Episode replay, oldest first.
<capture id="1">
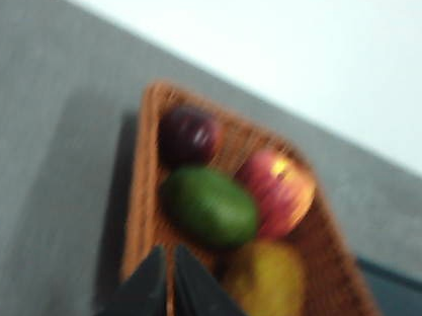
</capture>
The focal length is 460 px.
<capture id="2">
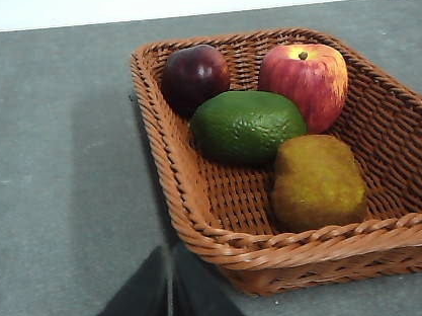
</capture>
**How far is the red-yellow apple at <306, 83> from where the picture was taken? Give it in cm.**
34.6 centimetres.

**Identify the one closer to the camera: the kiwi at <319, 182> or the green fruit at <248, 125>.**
The kiwi.

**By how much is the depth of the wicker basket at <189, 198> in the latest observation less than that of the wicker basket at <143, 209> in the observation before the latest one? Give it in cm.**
5.7 centimetres.

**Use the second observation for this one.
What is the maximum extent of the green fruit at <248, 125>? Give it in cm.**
8.5 centimetres.

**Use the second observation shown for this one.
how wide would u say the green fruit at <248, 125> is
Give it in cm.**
5.6 centimetres.

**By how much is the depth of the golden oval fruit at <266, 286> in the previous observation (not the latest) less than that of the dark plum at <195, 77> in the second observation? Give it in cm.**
8.5 centimetres.

